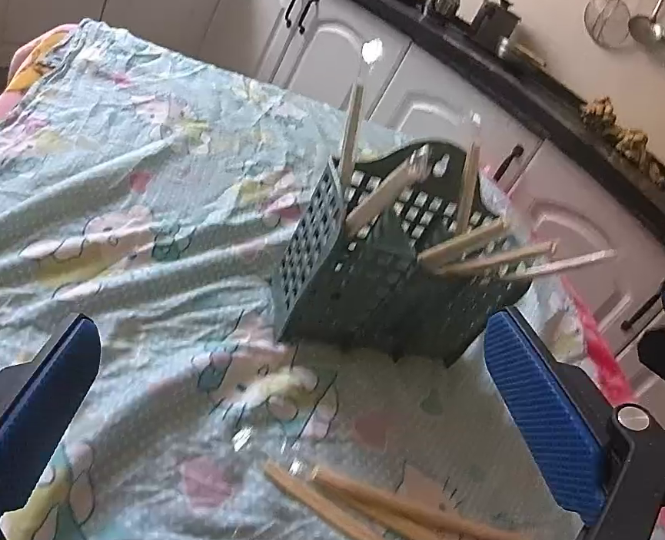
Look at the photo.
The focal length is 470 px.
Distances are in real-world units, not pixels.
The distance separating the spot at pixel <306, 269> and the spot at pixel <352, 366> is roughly 0.092 m.
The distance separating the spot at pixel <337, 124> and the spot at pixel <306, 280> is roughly 0.435 m.
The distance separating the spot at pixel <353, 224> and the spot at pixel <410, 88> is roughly 0.838 m.
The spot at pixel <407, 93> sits 1.024 m from the camera.
